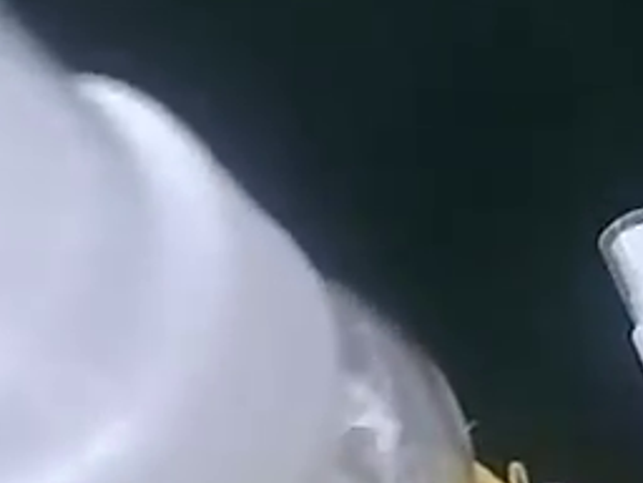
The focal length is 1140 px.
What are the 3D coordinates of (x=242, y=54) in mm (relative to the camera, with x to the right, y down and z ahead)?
(-21, -48, 299)

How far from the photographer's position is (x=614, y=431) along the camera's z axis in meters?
0.250

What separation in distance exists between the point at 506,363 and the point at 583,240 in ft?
0.137

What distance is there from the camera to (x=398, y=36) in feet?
1.021

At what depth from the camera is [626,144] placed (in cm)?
30.0

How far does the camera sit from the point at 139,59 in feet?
0.964

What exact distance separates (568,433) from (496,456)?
0.018 metres

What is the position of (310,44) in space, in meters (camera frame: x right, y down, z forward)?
(-0.003, -0.052, 0.305)

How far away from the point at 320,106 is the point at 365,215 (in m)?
0.034

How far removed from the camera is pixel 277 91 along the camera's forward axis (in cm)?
29.3

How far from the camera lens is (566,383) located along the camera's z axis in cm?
25.5

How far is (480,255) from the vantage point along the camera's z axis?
0.894 feet

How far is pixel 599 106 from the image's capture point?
307 mm

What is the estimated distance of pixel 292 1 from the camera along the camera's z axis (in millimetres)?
313

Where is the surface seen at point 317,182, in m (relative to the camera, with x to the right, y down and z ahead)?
(-0.001, -0.014, 0.279)
